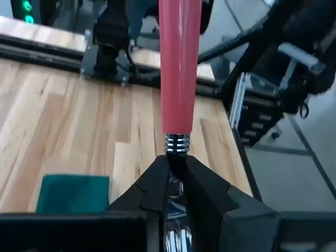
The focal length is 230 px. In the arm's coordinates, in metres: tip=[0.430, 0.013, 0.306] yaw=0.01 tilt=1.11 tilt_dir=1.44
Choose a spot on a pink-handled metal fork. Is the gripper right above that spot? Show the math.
Pink-handled metal fork: pixel (179, 62)
Spot straight below the gripper: (179, 167)
Gap right in the image ≈ -0.016 m
Gap up in the image ≈ 0.013 m
Image right, in the arm's axes = (cos(yaw), sin(yaw)) = (cos(0.01), sin(0.01)) = (1.000, 0.010)
Image up, in the arm's axes = (-sin(yaw), cos(yaw)) = (-0.010, 1.000)
Move = gap right × image right + gap up × image up = -0.016 × (1.000, 0.010) + 0.013 × (-0.010, 1.000) = (-0.016, 0.013) m
New position = tip + move = (0.430, 0.013) + (-0.016, 0.013) = (0.414, 0.026) m
Length of the move = √((-0.016)² + 0.013²) = 0.021 m
Lined up (within 0.02 m)? 0.021 ≥ 0.02, so no
